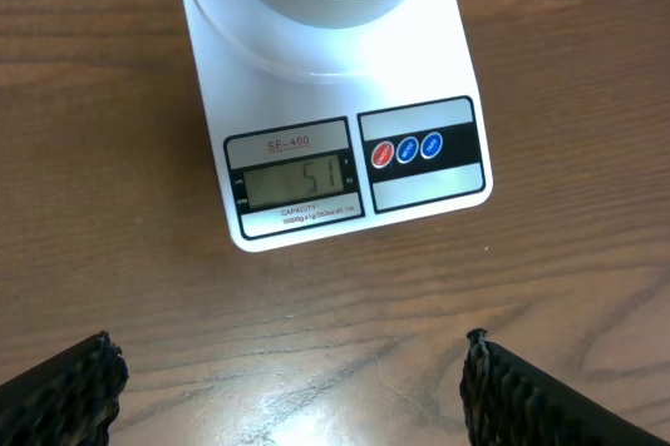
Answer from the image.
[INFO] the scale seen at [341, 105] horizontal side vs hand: Right.
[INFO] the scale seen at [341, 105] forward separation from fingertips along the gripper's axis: 153 millimetres.
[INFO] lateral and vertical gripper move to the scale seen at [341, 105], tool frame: Right by 25 millimetres; up by 32 millimetres.
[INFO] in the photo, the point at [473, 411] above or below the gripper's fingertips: Below.
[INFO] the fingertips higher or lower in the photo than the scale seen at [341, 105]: Lower.
